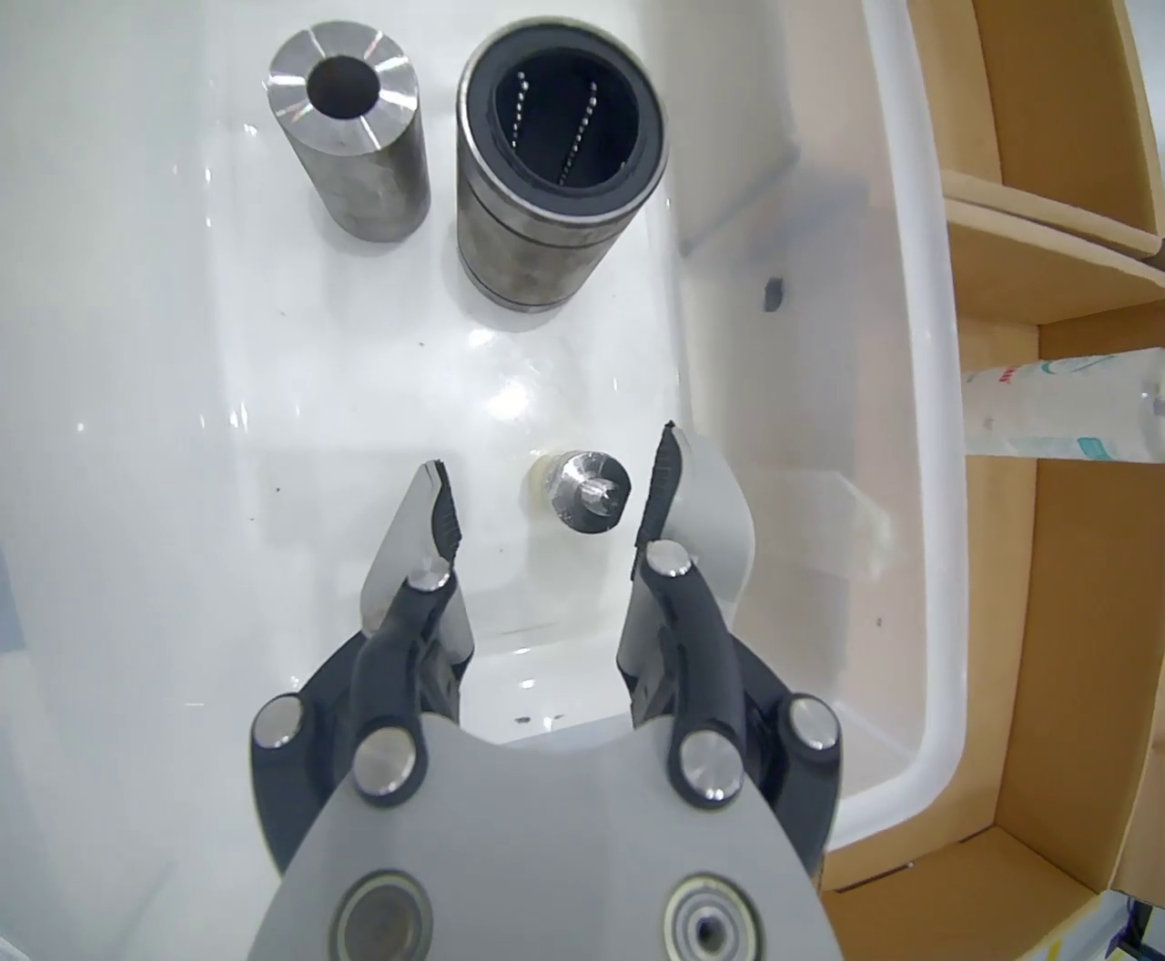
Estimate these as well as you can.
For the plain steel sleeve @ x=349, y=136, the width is 3.7 cm.
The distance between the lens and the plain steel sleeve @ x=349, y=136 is 10.8 cm.
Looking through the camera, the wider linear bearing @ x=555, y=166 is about 13.0 cm away.
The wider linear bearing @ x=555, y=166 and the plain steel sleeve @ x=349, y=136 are 5.8 cm apart.
